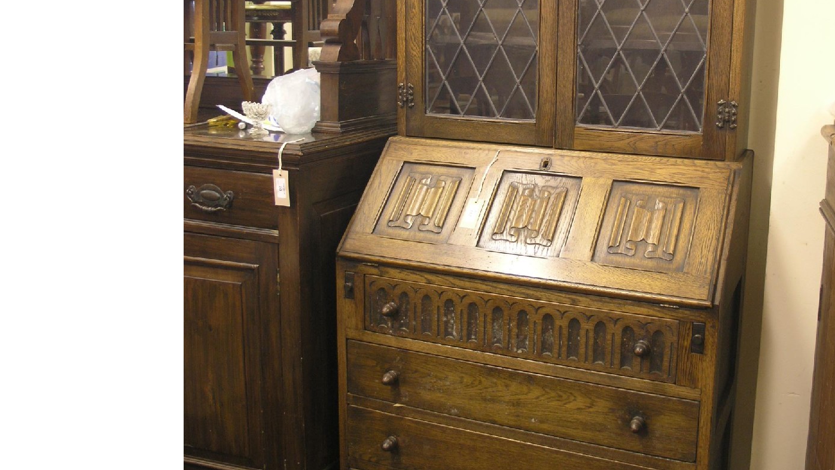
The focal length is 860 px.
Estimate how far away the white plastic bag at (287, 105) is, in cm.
230.3
